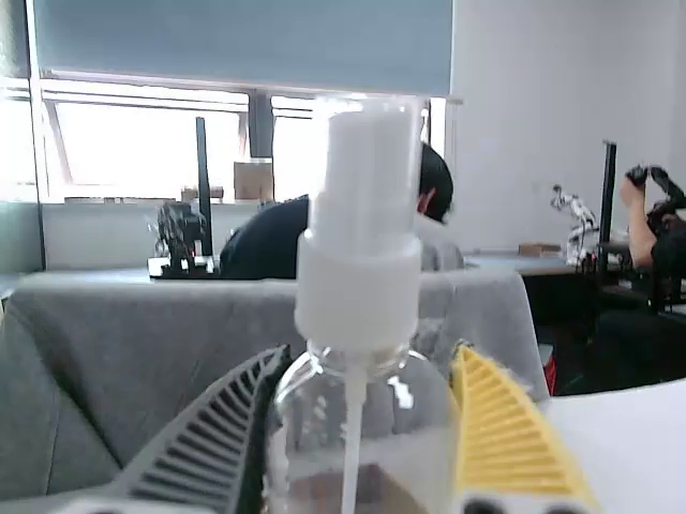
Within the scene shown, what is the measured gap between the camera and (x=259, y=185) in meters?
2.26

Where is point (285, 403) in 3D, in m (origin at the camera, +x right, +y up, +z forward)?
(-0.012, -0.029, 0.098)

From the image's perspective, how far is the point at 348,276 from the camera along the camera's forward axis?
0.09 m

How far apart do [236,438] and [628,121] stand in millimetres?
3139

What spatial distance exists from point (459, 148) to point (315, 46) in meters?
0.90

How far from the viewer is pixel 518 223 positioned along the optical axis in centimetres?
266.7

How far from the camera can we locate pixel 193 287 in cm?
39.2

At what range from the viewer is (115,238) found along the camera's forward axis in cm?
210.5

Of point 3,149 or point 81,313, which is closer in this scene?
point 81,313

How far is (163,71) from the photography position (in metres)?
2.25

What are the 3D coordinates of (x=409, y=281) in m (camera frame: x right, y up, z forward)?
(0.012, -0.004, 0.091)

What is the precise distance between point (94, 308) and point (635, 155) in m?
3.01

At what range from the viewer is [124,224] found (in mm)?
2117

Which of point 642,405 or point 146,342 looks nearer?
point 146,342

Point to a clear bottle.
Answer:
(354, 439)

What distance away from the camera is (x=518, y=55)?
100.17 inches

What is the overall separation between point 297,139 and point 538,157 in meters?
1.32

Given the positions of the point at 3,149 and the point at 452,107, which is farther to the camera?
the point at 452,107
